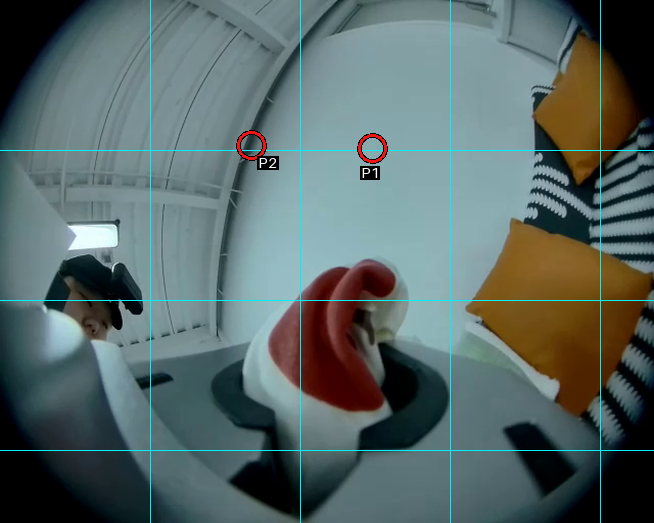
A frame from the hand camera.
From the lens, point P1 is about 62.5 cm away.
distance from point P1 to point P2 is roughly 123.4 cm
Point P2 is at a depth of 118.9 cm.
